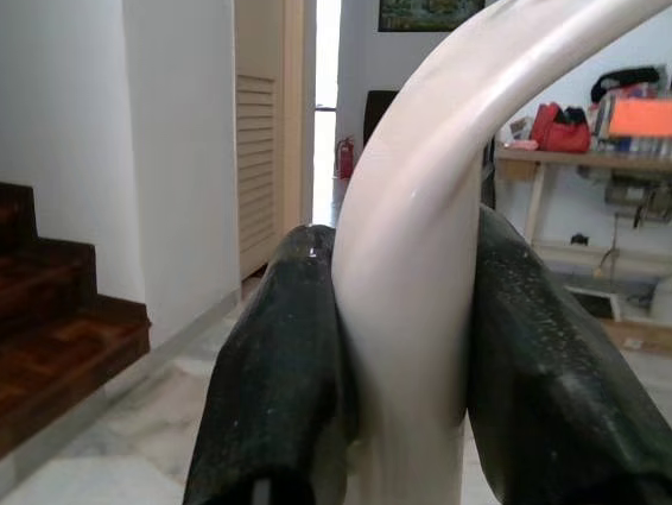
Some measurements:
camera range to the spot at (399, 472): 76 mm
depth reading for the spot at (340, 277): 66 mm
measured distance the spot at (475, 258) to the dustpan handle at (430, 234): 10 mm
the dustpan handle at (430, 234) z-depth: 59 mm
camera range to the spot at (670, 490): 67 mm
